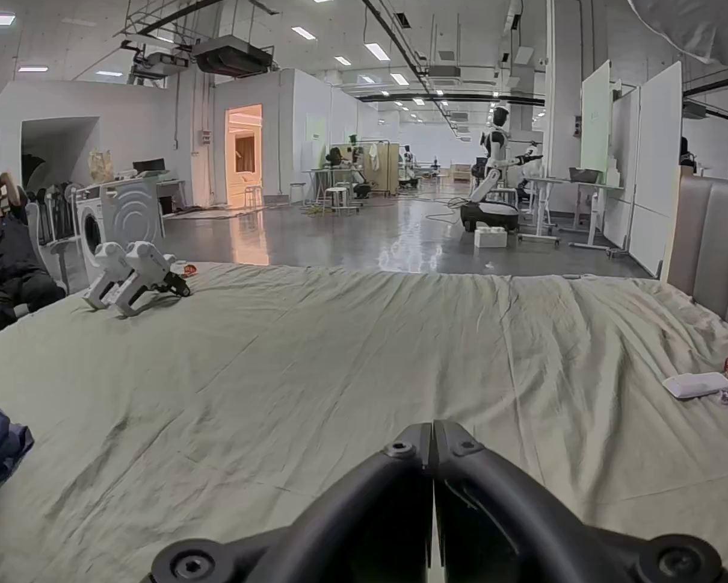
Input: What depth does the camera see the point at (235, 247) at?
A) 220.8 in
B) 156.9 in
Output: B
Input: Depth reading at the point at (624, 456)?
A) 11.6 in
B) 5.9 in
C) 3.0 in
Output: A
Input: Give me the direct distance from the point at (235, 247) to the point at (624, 456).
A) 21.3 in
B) 42.2 in
C) 83.5 in
D) 165.2 in
Output: D
Input: If you measured from the camera, how much farther would the point at (680, 32) be than the point at (189, 529)?
A) 6.1 in
B) 9.4 in
C) 14.7 in
Output: B
